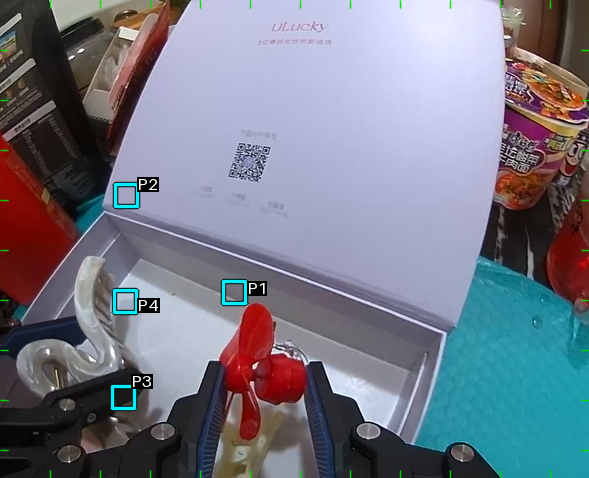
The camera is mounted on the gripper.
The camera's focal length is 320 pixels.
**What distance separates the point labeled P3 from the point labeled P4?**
About 10.3 cm apart.

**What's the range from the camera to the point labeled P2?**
Maybe 18.4 cm.

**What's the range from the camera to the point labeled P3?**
Somewhere near 12.0 cm.

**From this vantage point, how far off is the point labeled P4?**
Estimated at 20.8 cm.

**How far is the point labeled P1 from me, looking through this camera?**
Looks like 18.8 cm.

